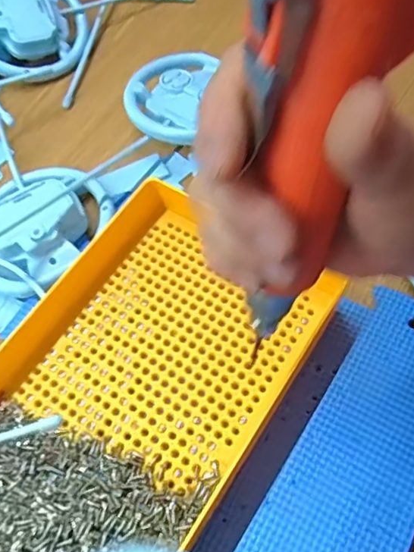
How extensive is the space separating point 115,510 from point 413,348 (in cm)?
19.3

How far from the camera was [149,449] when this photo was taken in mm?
300

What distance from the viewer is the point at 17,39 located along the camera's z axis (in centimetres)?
46.5

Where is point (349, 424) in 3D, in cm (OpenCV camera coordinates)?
(8.2, 8.4, 30.8)

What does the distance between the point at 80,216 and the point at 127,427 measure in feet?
0.501

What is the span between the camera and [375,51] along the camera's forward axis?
0.135m

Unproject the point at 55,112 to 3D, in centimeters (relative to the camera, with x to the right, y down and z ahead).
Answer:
(-13.0, -14.3, 46.9)

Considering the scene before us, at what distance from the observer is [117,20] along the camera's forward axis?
0.516m

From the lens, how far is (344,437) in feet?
0.996

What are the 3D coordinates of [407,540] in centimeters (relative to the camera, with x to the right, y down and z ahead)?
(10.5, 13.6, 27.9)

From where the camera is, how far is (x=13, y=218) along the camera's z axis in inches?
14.46

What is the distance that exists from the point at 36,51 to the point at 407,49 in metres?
0.407

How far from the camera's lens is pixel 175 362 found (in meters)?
0.322

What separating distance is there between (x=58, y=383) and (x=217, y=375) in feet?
0.311

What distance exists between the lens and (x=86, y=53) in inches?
19.29

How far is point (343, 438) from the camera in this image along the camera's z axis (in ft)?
0.996

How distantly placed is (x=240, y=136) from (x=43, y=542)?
0.223 meters
